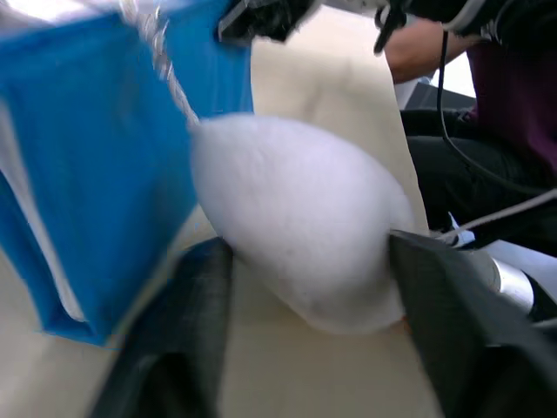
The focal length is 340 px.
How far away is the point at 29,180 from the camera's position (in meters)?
0.065

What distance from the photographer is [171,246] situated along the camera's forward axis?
0.434 feet

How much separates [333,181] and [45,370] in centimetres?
9.8

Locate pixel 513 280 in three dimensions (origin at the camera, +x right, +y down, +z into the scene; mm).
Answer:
(249, 77, 359)

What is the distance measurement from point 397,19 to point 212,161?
218 millimetres

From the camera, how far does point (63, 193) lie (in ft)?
0.239

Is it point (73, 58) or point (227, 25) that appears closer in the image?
point (73, 58)

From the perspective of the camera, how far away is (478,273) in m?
0.068

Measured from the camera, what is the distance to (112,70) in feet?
0.262

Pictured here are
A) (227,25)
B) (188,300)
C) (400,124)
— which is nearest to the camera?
(188,300)

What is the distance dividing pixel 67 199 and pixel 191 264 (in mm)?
31

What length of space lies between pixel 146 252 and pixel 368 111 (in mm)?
233

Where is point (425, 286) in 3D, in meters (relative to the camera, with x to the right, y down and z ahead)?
(0.031, 0.017, 0.073)

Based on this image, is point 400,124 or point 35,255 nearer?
point 35,255

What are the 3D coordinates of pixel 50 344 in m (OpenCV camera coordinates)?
(-0.069, 0.041, 0.102)

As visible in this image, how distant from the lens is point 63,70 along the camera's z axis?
66 millimetres

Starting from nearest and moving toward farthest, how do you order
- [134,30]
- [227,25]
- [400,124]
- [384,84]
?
[134,30] < [227,25] < [400,124] < [384,84]

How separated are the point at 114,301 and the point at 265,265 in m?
0.052

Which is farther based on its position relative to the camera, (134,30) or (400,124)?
(400,124)

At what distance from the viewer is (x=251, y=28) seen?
0.161 m

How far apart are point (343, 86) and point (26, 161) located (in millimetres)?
296

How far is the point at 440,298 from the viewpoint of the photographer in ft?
0.222

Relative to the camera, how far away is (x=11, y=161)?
6.2 cm
